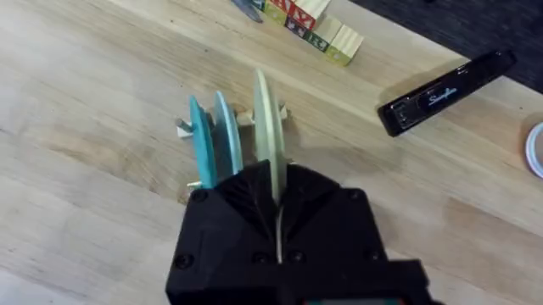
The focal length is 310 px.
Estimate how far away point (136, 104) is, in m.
0.359
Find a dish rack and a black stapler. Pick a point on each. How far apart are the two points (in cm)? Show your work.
Dish rack: at (185, 127), depth ≈ 32.0 cm
Black stapler: at (445, 94), depth ≈ 33.6 cm
Difference across the image ≈ 28.0 cm
Depth difference = 33.6 - 32.0 = 1.6 cm
Distance = √(difference across the image² + depth difference²) = √(28.0² + 1.6²) = 28.0 cm
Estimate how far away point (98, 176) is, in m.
0.349
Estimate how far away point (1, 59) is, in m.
0.346
